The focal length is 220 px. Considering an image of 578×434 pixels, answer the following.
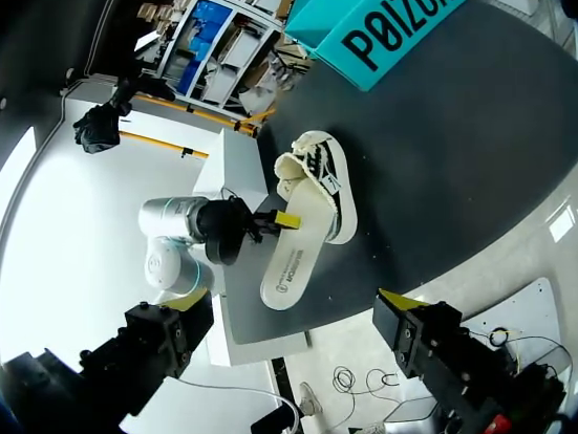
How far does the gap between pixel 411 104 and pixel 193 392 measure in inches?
74.34

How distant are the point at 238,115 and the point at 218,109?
26.8 cm

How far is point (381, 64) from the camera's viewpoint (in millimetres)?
340

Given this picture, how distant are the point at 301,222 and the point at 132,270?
1.494 meters

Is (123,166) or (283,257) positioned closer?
(283,257)

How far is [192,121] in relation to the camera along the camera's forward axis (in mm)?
2151

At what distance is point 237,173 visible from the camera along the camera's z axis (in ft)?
2.045

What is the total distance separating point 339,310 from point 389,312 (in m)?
0.322

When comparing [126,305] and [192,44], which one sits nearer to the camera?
[126,305]

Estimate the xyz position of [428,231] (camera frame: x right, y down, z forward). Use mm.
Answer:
(199, 20, 271)

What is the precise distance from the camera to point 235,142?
0.715m

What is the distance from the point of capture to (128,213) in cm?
139.6

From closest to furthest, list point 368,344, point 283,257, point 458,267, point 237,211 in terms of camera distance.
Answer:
1. point 283,257
2. point 237,211
3. point 458,267
4. point 368,344

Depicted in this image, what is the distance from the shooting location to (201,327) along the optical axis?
0.098 metres

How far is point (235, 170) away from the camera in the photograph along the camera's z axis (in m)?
0.626

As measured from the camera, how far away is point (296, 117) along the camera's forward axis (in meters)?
0.608

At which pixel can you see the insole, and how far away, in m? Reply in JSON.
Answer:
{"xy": [285, 266], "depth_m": 0.324}

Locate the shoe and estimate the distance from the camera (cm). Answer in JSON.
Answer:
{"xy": [325, 172], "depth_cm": 38.4}

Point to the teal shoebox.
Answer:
[388,15]

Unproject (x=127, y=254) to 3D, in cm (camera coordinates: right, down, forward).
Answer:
(-117.5, 26.9, 127.6)
